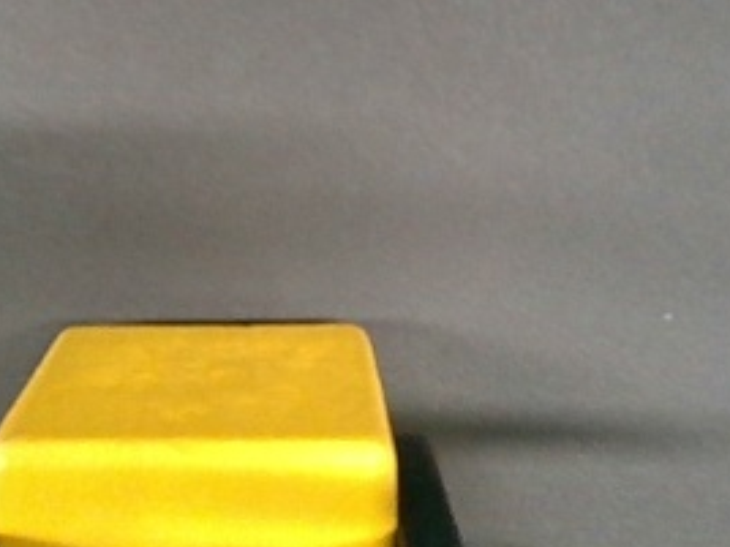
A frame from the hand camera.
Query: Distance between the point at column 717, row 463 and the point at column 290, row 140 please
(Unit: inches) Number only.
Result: 3.6
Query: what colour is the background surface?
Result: Grey
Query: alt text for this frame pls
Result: A glossy yellow block-like object with rounded edges sits at the lower left against a plain grey surface.
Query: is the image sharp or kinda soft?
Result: It's soft and a bit grainy, with little fine detail.
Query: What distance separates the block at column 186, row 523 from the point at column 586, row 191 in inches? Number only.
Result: 3.5
